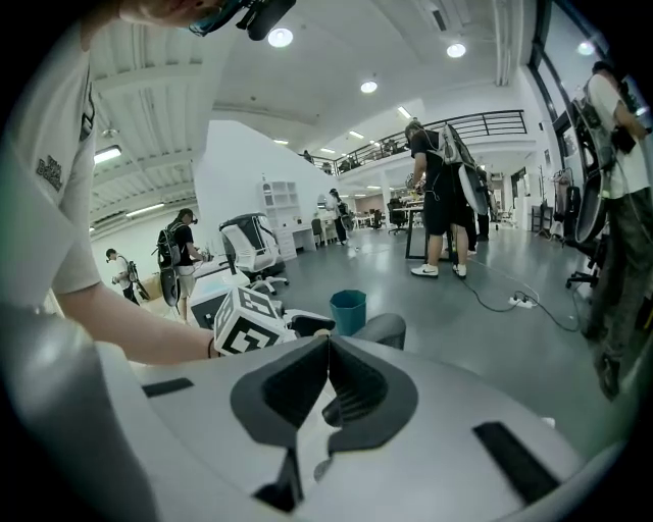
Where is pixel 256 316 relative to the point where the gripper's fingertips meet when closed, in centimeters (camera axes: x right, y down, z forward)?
(-7.6, 1.0, 5.5)

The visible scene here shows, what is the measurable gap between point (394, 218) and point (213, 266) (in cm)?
504.9

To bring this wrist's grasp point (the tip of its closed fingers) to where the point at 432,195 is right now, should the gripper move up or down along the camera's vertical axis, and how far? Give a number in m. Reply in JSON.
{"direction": "up", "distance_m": 0.702}

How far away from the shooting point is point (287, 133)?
6.484 meters

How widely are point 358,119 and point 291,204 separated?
18.517 feet

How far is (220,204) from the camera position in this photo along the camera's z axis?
2.449 meters

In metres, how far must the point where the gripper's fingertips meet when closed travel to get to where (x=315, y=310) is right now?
1.355

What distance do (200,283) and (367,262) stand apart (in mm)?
2224

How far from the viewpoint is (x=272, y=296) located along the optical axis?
1839 mm

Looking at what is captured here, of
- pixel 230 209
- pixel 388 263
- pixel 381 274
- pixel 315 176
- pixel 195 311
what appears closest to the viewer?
pixel 195 311

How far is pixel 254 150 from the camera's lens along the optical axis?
3.139 meters

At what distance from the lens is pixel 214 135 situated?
2242mm

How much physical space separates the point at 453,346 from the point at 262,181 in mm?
4341

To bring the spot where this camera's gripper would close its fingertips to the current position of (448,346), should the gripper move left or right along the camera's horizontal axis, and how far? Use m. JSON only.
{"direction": "right", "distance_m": 0.718}

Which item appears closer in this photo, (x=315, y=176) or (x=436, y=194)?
(x=436, y=194)

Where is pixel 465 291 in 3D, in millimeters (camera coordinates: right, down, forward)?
(1291, 284, 1167)

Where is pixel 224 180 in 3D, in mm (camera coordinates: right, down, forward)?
(-2072, -1595, 2521)

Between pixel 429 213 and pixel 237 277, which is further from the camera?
pixel 429 213

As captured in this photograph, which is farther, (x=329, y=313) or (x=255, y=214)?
(x=255, y=214)

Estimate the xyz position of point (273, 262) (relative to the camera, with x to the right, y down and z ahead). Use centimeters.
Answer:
(-69.0, 1.8, 185.9)

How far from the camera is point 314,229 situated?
4.212m

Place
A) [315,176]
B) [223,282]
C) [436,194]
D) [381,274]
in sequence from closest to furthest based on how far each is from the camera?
1. [223,282]
2. [436,194]
3. [381,274]
4. [315,176]

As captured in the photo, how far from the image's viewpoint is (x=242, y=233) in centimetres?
154.4

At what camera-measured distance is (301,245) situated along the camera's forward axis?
441.8 cm

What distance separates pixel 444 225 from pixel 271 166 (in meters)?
4.084

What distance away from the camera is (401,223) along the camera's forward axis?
4.865 metres

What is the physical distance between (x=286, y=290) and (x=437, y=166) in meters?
2.188
